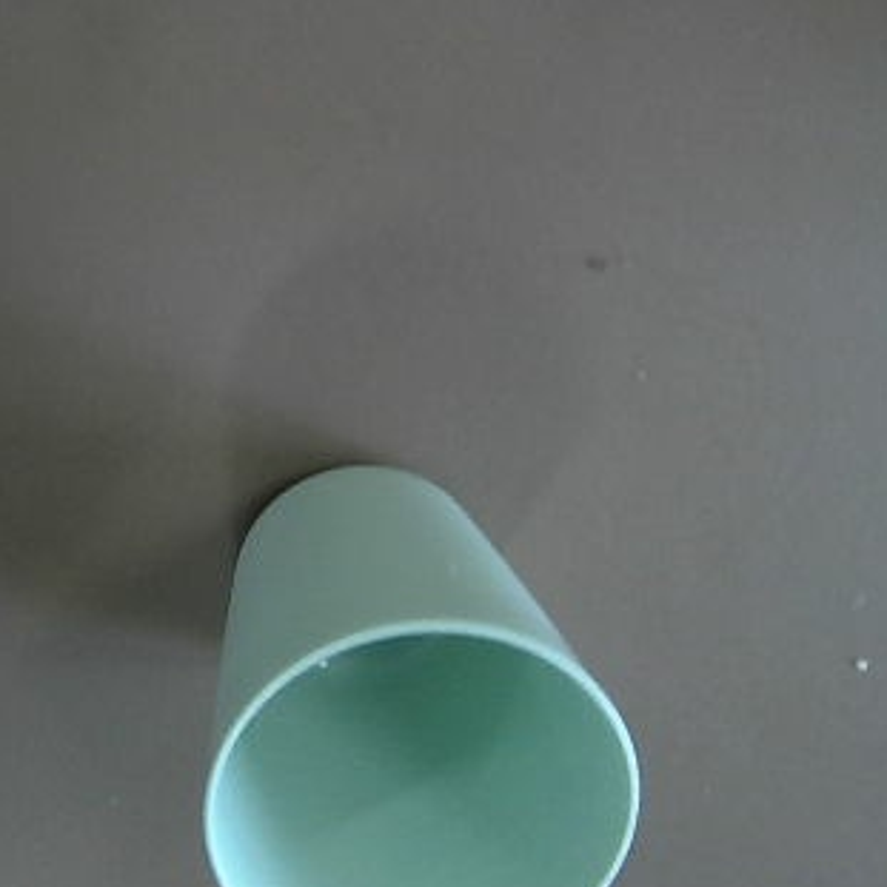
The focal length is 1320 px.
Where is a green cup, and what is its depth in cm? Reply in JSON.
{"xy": [412, 774], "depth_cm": 27.3}
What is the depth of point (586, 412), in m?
0.299
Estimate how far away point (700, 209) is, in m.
0.285
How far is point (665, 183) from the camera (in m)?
0.283
